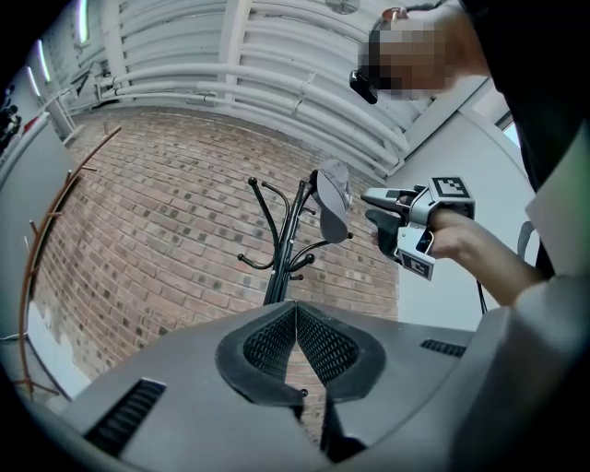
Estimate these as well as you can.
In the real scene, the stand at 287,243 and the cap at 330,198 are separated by seven inches, point to point.
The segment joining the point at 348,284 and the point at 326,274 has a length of six inches.
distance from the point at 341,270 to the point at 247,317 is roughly thirty inches
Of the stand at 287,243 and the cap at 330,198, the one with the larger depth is the stand.
